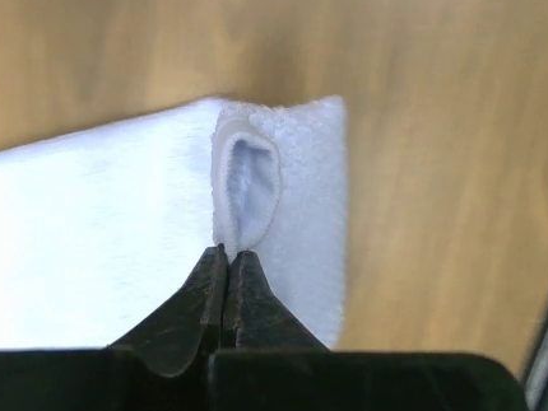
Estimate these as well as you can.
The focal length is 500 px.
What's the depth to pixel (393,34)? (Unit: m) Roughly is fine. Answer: I'd say 0.23 meters.
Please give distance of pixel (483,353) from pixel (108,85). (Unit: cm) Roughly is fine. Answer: Straight line: 24 centimeters.
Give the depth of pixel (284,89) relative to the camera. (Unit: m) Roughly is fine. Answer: I'd say 0.23 meters.
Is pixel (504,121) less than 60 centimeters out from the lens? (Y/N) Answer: Y
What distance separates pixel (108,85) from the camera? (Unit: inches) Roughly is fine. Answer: Estimated at 9 inches.
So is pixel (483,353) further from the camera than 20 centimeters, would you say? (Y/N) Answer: Y
